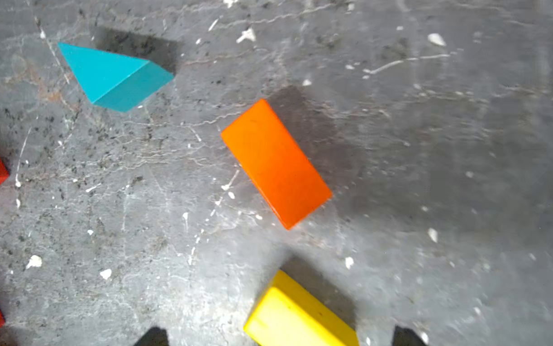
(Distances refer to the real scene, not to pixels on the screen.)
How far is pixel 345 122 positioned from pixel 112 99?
135 mm

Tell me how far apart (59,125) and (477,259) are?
0.27 meters

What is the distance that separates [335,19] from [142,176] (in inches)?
5.91

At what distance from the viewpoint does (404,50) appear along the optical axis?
17.5cm

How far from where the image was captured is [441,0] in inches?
6.74

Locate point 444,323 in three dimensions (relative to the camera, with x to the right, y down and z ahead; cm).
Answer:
(9.8, 8.1, 17.5)

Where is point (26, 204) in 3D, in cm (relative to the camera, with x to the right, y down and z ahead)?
(-16.7, 2.0, 21.0)

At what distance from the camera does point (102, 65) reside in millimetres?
168

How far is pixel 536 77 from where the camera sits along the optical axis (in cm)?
16.5

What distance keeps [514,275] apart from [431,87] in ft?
0.36

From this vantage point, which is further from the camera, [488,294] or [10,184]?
[10,184]

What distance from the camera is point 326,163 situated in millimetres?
182

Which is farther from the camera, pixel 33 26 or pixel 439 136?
pixel 33 26

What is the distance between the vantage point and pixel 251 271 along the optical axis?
190 mm

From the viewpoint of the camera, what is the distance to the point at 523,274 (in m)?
0.17

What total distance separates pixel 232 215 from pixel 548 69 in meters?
0.20

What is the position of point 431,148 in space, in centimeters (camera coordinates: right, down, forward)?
(9.1, -1.3, 17.4)

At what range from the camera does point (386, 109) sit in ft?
0.58

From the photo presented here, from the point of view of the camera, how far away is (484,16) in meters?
0.17

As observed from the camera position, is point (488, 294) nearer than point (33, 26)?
Yes

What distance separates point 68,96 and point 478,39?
255 millimetres
